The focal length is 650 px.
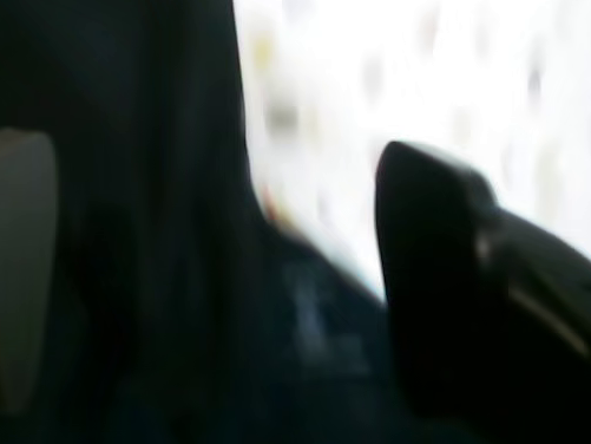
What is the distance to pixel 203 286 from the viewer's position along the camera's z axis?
187 mm

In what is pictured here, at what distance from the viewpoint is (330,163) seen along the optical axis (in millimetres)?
223

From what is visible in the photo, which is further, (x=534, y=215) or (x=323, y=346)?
(x=534, y=215)

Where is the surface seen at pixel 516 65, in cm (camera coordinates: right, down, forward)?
(7.3, -5.3, 23.2)

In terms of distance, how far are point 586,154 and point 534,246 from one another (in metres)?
0.172

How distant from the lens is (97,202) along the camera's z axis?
0.583 feet

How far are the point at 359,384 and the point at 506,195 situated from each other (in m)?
0.087

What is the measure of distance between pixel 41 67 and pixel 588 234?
7.52 inches

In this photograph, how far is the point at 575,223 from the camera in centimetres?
24.1

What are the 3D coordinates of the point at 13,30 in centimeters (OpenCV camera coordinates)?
(-7.7, -5.3, 16.9)

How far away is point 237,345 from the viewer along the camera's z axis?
19.0cm

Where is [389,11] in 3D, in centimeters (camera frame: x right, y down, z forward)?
(3.0, -7.0, 22.1)

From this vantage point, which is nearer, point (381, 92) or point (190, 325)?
point (190, 325)

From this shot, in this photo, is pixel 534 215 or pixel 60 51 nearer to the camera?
pixel 60 51

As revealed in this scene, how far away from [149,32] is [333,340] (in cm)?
10.5

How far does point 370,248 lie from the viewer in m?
0.215

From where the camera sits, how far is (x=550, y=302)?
0.076m

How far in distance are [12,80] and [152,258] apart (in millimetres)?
63

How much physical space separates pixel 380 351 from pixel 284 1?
116 millimetres

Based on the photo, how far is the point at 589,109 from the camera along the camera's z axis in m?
0.238

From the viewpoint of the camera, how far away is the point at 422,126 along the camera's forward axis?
22.8cm
